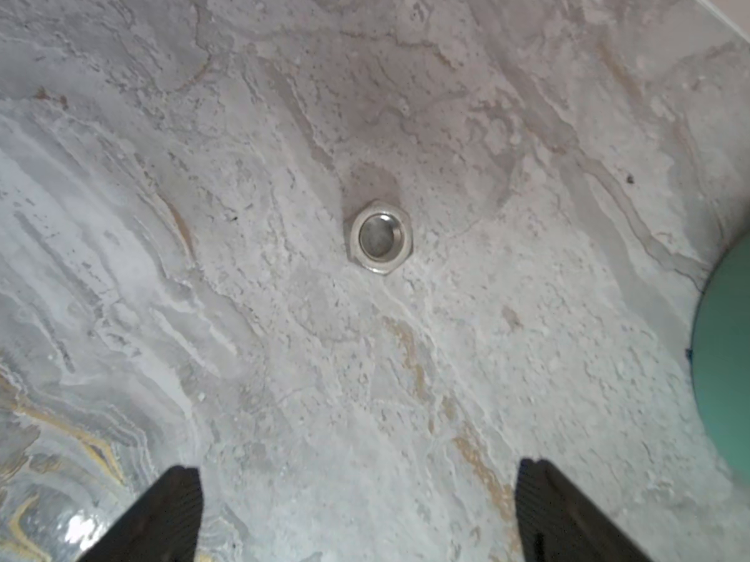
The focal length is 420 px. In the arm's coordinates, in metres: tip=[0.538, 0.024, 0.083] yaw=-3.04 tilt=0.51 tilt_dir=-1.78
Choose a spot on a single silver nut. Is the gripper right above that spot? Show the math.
Single silver nut: at (379, 238)
Where the gripper would land: (330, 382)
Gap right in the image ≈ 0.019 m
Gap up in the image ≈ 0.051 m
Image right, in the arm's axes = (cos(yaw), sin(yaw)) = (cos(-3.04), sin(-3.04)) = (-0.995, -0.101)
Image up, in the arm's axes = (-sin(yaw), cos(yaw)) = (0.101, -0.995)
Move = gap right × image right + gap up × image up = 0.019 × (-0.995, -0.101) + 0.051 × (0.101, -0.995) = (-0.014, -0.053) m
Goal = tip + move = (0.538, 0.024) + (-0.014, -0.053) = (0.524, -0.029) m
Distance to move = √((-0.014)² + (-0.053)²) = 0.055 m
Lined up (within 0.02 m)? 0.055 ≥ 0.02, so no
